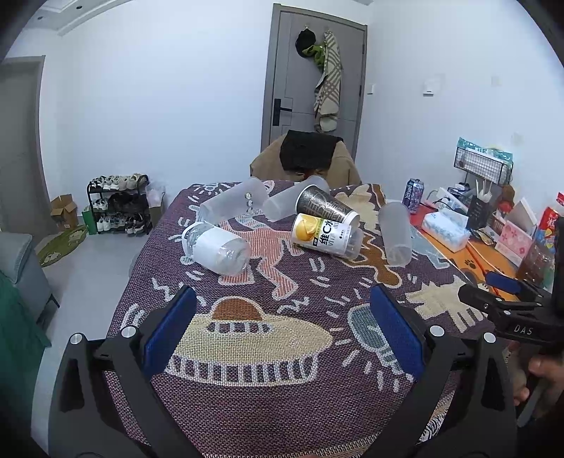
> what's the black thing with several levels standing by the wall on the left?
it's a small rack with shoes on it.
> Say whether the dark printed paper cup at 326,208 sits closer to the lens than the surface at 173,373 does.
no
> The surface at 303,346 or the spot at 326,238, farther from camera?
the spot at 326,238
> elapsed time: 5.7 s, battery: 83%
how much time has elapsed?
5.7 s
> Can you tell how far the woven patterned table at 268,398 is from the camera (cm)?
17.4 centimeters
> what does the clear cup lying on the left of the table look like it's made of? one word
plastic
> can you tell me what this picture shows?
a room with several cups lying on their sides on a table with a patterned cloth, with gripper jaws in front, a cluttered orange surface on the right and a grey door at the back.
